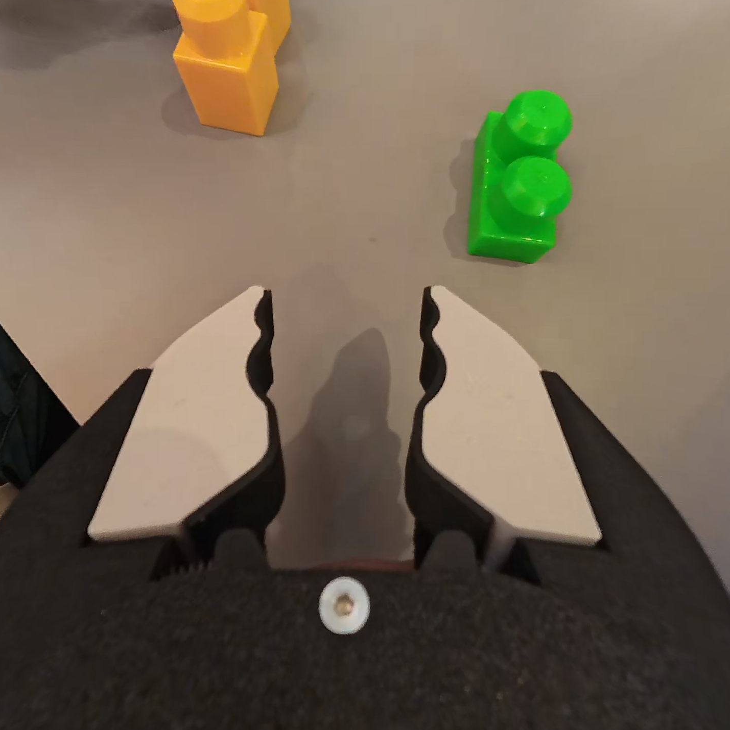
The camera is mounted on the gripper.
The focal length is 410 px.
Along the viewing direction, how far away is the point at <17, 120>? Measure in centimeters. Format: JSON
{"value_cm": 18.0}
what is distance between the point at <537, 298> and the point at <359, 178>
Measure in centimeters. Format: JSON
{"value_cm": 10.0}
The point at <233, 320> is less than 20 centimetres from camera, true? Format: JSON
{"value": true}
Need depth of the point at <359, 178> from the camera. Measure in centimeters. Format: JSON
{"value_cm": 18.9}
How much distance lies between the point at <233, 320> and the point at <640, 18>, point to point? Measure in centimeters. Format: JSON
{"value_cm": 28.3}
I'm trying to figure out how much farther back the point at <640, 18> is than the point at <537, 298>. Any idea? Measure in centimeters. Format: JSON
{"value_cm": 2.9}
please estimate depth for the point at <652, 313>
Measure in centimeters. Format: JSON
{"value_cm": 18.8}
